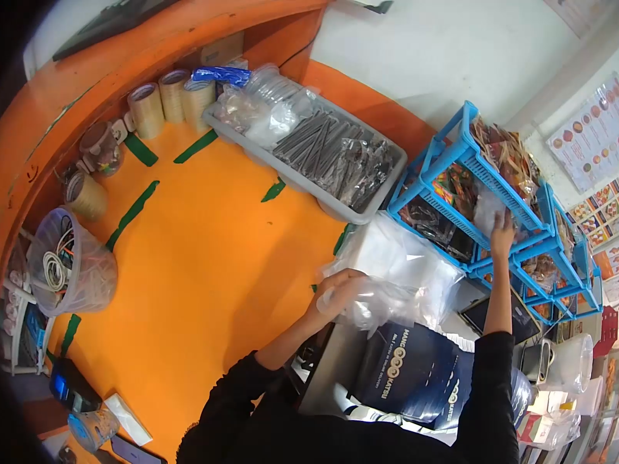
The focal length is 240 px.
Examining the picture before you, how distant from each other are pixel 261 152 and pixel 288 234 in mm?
194

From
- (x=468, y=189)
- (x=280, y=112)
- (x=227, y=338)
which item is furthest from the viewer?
(x=280, y=112)

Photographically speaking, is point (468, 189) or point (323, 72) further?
point (323, 72)

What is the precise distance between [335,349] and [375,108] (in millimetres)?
638

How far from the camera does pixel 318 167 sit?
0.517 metres

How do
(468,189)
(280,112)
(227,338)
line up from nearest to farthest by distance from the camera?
(227,338) < (468,189) < (280,112)

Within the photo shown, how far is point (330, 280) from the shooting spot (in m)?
0.353

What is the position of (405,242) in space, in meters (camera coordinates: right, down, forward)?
(0.218, 0.024, 0.513)

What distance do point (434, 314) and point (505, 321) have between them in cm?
20.2

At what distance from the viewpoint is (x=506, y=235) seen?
0.348m

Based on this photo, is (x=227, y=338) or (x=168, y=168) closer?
(x=227, y=338)

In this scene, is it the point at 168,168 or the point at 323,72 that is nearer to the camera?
the point at 168,168

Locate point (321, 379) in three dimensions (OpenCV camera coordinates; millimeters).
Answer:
(16, 298, 417)

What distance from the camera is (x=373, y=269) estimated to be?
50.2cm

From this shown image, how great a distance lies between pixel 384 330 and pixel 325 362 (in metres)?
0.146

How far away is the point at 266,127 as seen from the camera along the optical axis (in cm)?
54.8

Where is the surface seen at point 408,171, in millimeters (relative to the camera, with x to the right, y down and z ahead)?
(264, -166, 592)

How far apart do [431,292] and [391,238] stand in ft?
0.540

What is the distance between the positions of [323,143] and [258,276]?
1.089ft

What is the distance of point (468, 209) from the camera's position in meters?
0.470

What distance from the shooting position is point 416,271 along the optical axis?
0.507 meters

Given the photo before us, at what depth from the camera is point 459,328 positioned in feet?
1.667

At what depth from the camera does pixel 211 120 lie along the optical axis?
0.524 meters
